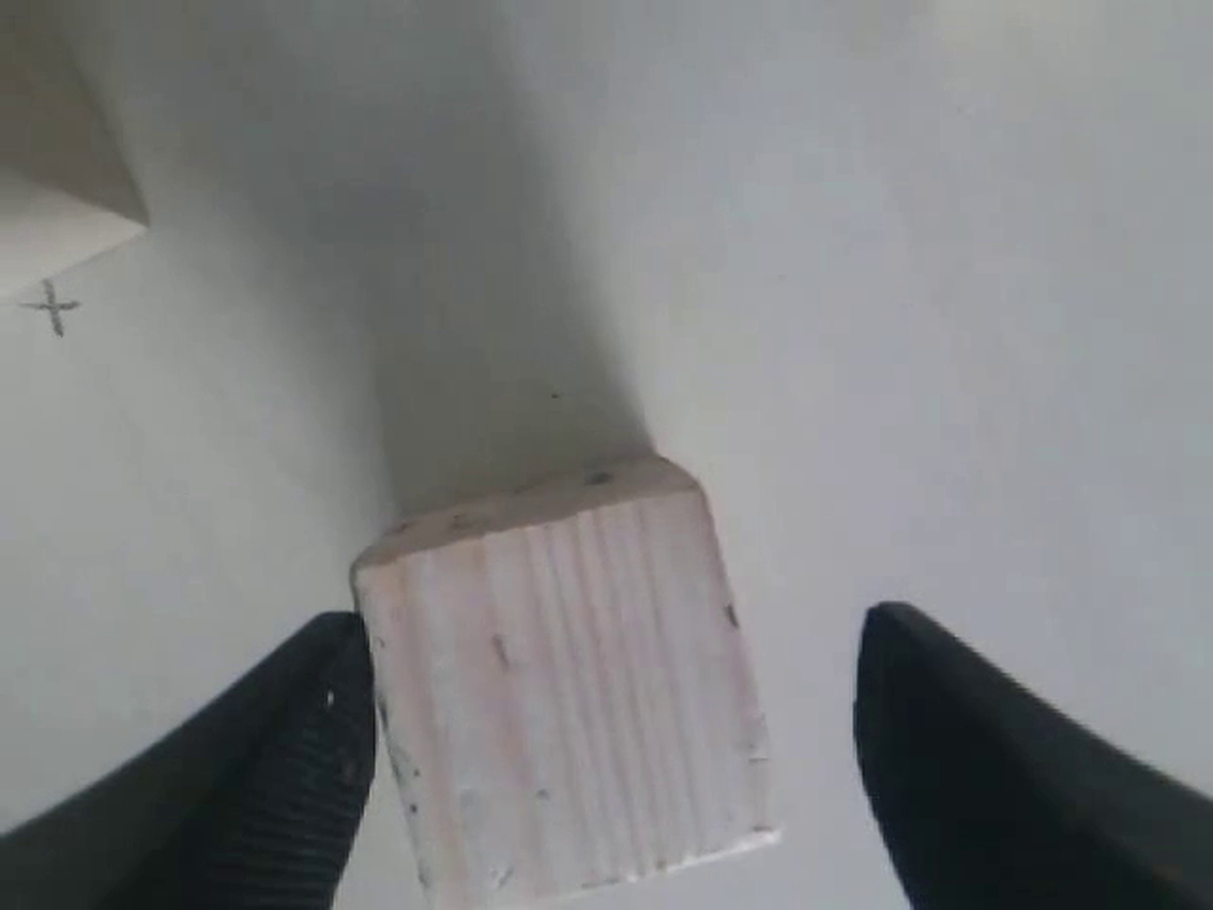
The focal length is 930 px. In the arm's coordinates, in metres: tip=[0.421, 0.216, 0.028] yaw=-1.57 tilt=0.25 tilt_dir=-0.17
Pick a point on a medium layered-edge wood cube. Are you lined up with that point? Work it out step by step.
Medium layered-edge wood cube: at (567, 687)
Spot straight below the gripper: (614, 675)
Error right in the image ≈ -0.006 m
Error up in the image ≈ -0.002 m
Image right, in the arm's axes = (cos(yaw), sin(yaw)) = (cos(-1.57), sin(-1.57)) = (0.001, -1.000)
Image up, in the arm's axes = (-sin(yaw), cos(yaw)) = (1.000, 0.001)
Move = error right × image right + error up × image up = -0.006 × (0.001, -1.000) + (-0.002) × (1.000, 0.001) = (-0.002, 0.006) m
Goal = tip + move = (0.421, 0.216) + (-0.002, 0.006) = (0.419, 0.222) m
Distance to move = √((-0.002)² + 0.006²) = 0.006 m
Lined up (within 0.02 m)? 0.006 < 0.02, so yes
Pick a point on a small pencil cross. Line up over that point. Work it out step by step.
Small pencil cross: at (55, 306)
Spot straight below the gripper: (614, 675)
Error right in the image ≈ -0.094 m
Error up in the image ≈ 0.045 m
Image right, in the arm's axes = (cos(yaw), sin(yaw)) = (cos(-1.57), sin(-1.57)) = (0.001, -1.000)
Image up, in the arm's axes = (-sin(yaw), cos(yaw)) = (1.000, 0.001)
Move = error right × image right + error up × image up = -0.094 × (0.001, -1.000) + 0.045 × (1.000, 0.001) = (0.045, 0.094) m
Goal = tip + move = (0.421, 0.216) + (0.045, 0.094) = (0.466, 0.310) m
Distance to move = √(0.045² + 0.094²) = 0.104 m
Lined up already (within 0.02 m)? 0.104 ≥ 0.02, so no
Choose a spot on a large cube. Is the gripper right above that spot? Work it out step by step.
Large cube: at (59, 192)
Spot straight below the gripper: (614, 675)
Error right in the image ≈ -0.078 m
Error up in the image ≈ 0.061 m
Image right, in the arm's axes = (cos(yaw), sin(yaw)) = (cos(-1.57), sin(-1.57)) = (0.001, -1.000)
Image up, in the arm's axes = (-sin(yaw), cos(yaw)) = (1.000, 0.001)
Move = error right × image right + error up × image up = -0.078 × (0.001, -1.000) + 0.061 × (1.000, 0.001) = (0.061, 0.078) m
Goal = tip + move = (0.421, 0.216) + (0.061, 0.078) = (0.482, 0.294) m
Distance to move = √(0.061² + 0.078²) = 0.099 m
Lined up (within 0.02 m)? 0.099 ≥ 0.02, so no
